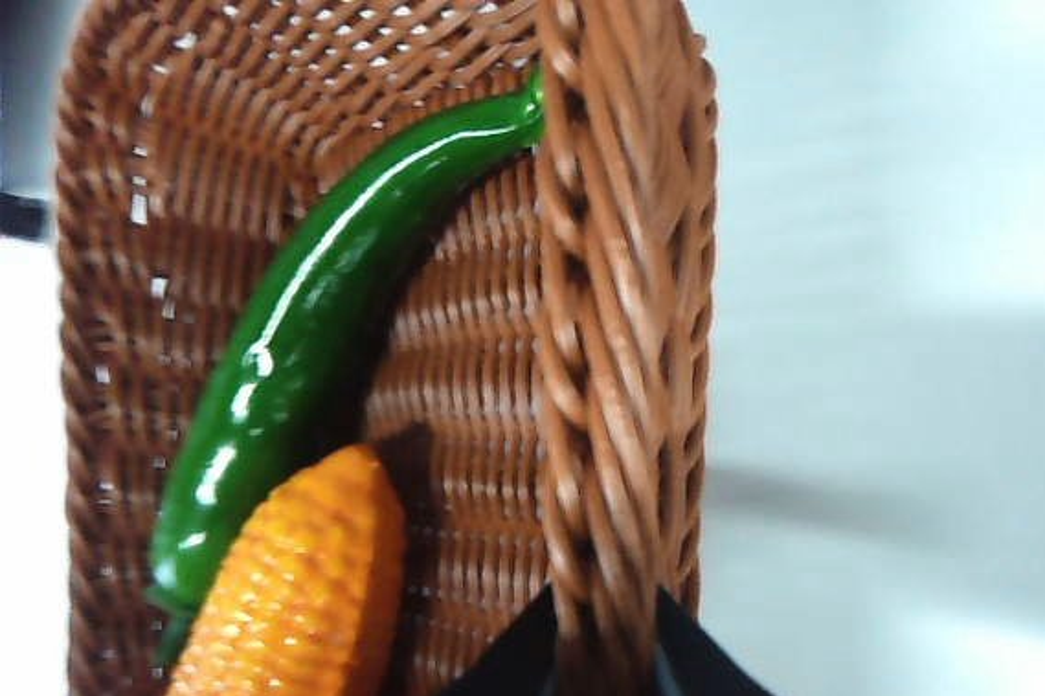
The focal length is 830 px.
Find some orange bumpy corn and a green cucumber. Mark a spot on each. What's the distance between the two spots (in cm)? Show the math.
Orange bumpy corn: at (285, 627), depth ≈ 17.7 cm
Green cucumber: at (314, 368), depth ≈ 20.6 cm
Difference in the image plane ≈ 5.8 cm
Depth difference = 20.6 − 17.7 = 2.9 cm
Total distance = √(difference in the image plane² + depth difference²) = √(5.8² + 2.9²) = 6.5 cm
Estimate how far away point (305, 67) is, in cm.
22.2
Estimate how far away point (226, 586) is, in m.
0.183
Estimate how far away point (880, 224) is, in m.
0.216
